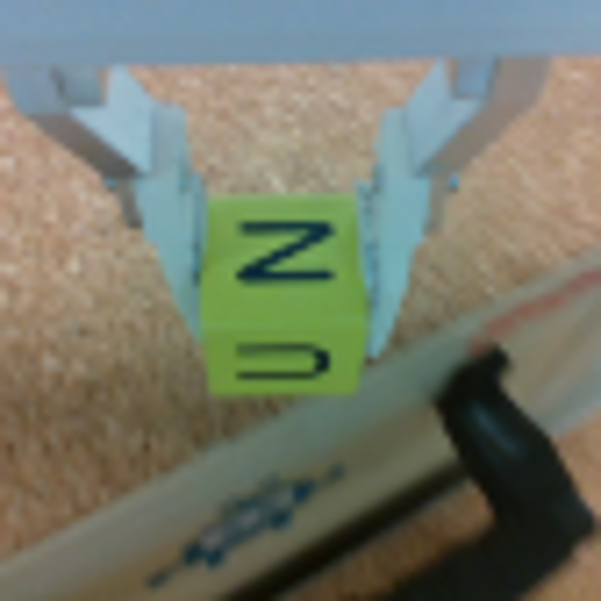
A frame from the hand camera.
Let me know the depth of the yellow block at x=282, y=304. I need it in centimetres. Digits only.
16.4
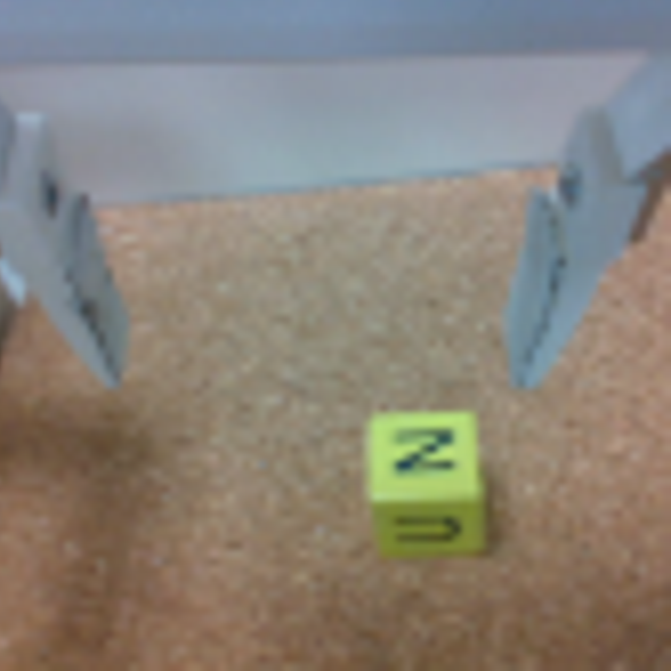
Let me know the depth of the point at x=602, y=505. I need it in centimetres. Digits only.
29.1
